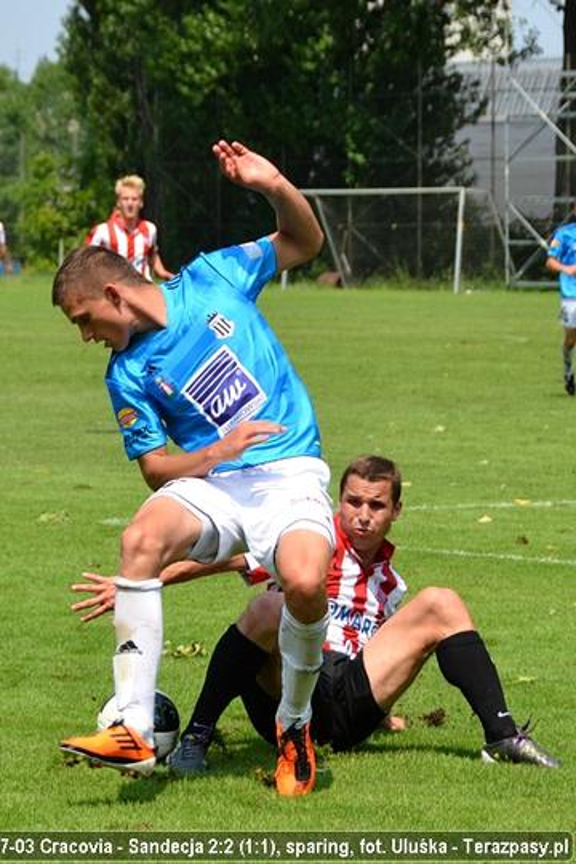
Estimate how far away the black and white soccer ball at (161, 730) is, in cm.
1396.8
